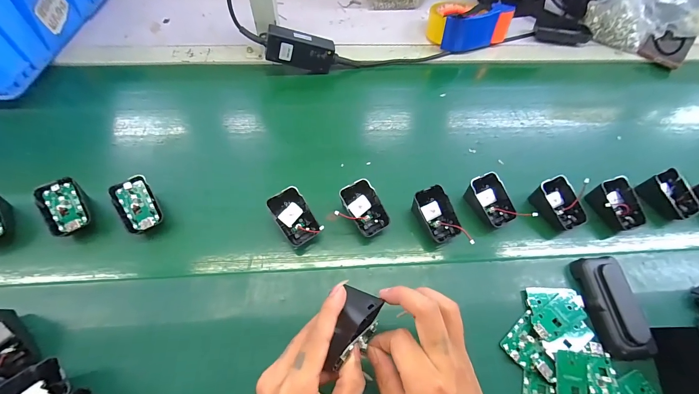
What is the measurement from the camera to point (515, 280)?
0.35 meters

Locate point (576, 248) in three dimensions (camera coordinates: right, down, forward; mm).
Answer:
(302, 69, 393)

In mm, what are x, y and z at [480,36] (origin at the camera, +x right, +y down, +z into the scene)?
(262, -319, 590)

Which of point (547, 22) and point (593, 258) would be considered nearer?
point (593, 258)

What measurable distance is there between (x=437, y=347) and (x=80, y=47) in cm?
78.0

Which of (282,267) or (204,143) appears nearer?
(282,267)

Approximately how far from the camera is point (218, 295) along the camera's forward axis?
0.33m

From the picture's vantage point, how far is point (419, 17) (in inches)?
26.12

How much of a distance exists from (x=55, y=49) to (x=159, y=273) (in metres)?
0.51

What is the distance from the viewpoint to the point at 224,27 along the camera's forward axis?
24.56 inches

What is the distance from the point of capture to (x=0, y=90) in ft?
1.52

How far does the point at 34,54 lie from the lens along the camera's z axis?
50.8cm

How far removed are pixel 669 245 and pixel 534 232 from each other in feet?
0.60

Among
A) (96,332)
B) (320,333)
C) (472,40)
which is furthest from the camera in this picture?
(472,40)

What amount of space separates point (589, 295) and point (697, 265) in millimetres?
172

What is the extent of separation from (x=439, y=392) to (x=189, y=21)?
2.557ft

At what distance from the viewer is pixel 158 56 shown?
550 mm

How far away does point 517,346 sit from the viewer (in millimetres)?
319

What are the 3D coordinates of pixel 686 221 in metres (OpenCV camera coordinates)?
(0.482, 0.035, 0.422)

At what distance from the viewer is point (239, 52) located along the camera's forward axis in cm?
56.5

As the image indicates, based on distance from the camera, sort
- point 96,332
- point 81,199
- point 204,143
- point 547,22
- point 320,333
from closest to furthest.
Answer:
point 320,333, point 96,332, point 81,199, point 204,143, point 547,22

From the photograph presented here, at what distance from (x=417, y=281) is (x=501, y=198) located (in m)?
0.17

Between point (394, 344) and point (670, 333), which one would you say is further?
point (670, 333)
